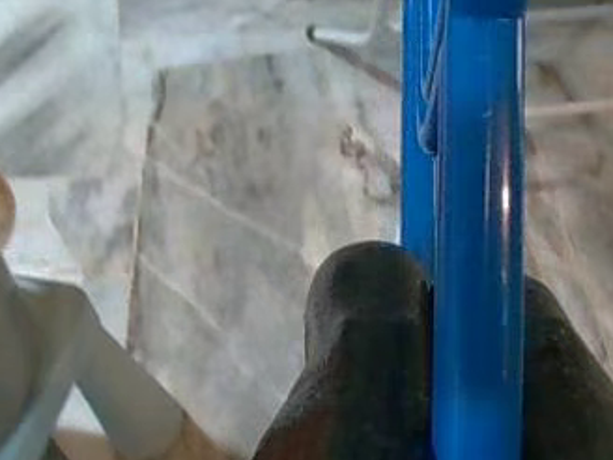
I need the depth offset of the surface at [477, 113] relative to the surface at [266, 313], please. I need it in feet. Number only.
-3.1
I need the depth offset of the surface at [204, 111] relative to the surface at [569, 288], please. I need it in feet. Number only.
0.9
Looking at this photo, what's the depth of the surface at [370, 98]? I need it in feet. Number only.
4.1
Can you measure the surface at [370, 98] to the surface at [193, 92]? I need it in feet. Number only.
1.0
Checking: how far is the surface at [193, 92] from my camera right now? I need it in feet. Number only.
4.2
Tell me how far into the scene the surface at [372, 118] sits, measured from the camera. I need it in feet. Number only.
4.0
